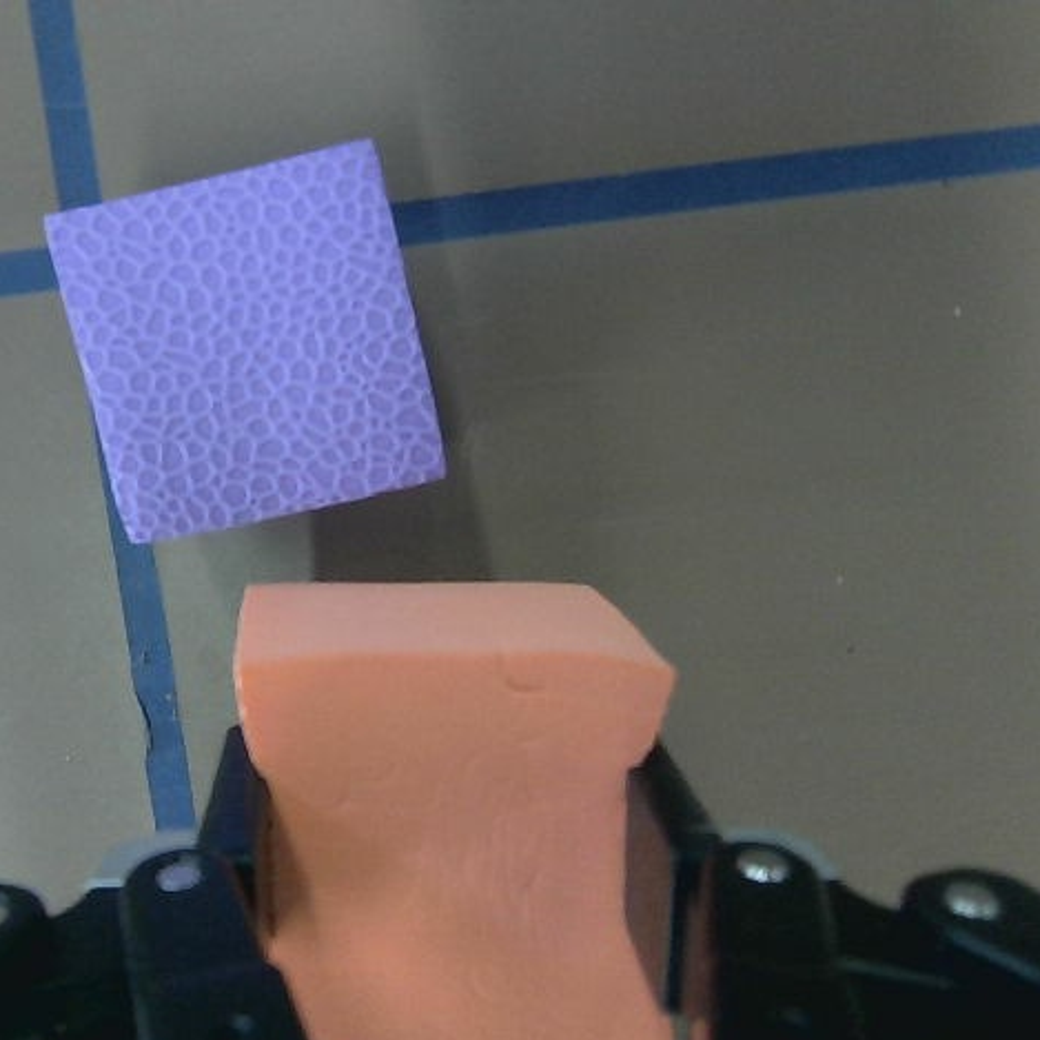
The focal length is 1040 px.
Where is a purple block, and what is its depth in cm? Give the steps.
Pixel: (240, 309)
Endpoints: (208, 179), (289, 514)
Apparent span = √((289 − 208)² + (514 − 179)²) = 345 px
Physical span ≈ 5.8 cm
Distance from the camera = focal length × physical span ÷ apparent span = 1040 × 5.8 ÷ 345 = 17.5 cm
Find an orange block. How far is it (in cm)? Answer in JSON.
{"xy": [446, 732], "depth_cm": 13.8}
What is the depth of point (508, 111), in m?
0.233
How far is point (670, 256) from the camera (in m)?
0.237
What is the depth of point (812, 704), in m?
0.253
